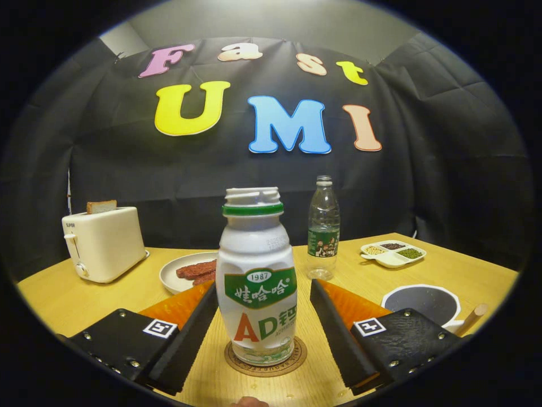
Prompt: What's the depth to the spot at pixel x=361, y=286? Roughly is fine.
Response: 26 centimeters

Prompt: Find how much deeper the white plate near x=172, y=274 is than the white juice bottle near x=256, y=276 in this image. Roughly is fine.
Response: 22 centimeters

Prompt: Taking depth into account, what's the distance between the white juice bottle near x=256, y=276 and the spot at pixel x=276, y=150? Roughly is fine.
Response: 60 centimeters

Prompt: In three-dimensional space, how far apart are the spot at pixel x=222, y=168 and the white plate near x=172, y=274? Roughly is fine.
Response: 42 centimeters

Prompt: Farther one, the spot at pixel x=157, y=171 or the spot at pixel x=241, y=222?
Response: The spot at pixel x=157, y=171

